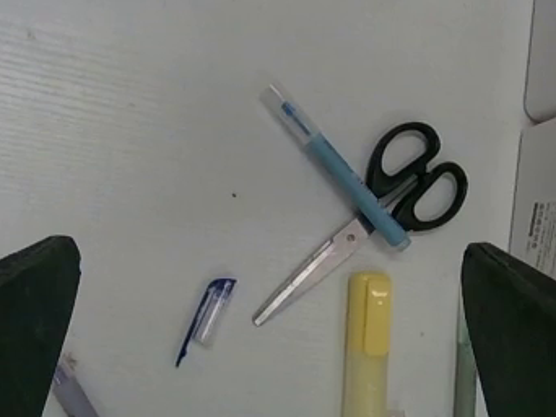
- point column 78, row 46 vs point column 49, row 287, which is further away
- Point column 78, row 46.
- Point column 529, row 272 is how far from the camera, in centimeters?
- 11.8 centimeters.
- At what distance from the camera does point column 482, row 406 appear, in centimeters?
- 38.0 centimeters.
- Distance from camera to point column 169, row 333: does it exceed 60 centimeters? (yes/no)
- No.
